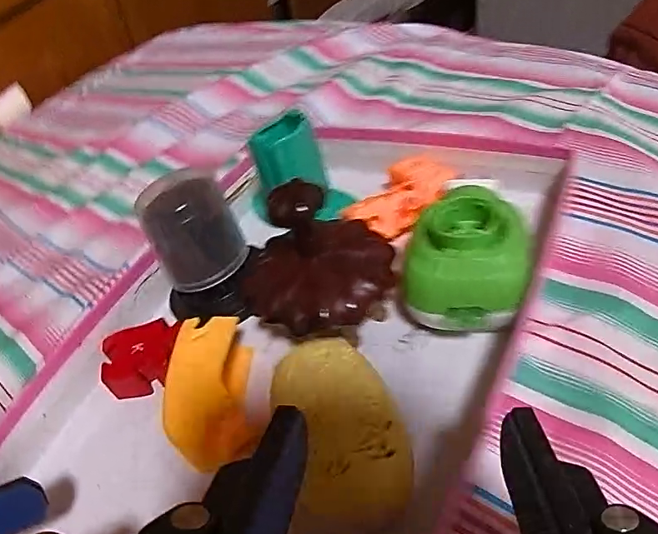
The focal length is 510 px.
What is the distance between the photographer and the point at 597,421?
0.158 metres

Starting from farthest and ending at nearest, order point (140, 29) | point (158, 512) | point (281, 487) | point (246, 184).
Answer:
point (140, 29), point (246, 184), point (158, 512), point (281, 487)

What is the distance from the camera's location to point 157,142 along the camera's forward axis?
419mm

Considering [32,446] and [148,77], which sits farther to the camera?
[148,77]

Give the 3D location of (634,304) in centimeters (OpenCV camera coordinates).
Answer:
(12.7, 1.5, 18.7)

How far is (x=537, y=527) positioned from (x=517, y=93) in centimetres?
33.1

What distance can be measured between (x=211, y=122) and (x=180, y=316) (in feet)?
0.761

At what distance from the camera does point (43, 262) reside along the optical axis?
0.338m

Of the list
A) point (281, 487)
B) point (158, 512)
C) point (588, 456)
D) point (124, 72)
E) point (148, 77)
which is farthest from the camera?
point (124, 72)

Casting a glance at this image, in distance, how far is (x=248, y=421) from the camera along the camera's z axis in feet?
0.618

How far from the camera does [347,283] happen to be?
0.631ft

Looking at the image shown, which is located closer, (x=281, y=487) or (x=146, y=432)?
(x=281, y=487)

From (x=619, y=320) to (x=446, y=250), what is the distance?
79 millimetres

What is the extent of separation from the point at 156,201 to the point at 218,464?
12.0cm

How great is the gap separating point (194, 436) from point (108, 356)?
8.2cm

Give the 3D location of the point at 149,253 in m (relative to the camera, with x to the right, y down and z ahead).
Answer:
(-0.095, -0.007, 0.259)

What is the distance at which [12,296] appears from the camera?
319mm

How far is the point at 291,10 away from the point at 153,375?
1151 mm

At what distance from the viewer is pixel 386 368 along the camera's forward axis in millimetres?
199

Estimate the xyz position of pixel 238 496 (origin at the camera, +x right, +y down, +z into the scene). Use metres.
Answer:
(-0.017, 0.040, 0.084)

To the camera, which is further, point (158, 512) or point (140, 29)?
point (140, 29)

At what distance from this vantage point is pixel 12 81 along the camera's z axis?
0.706 meters

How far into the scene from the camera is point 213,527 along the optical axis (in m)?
0.074
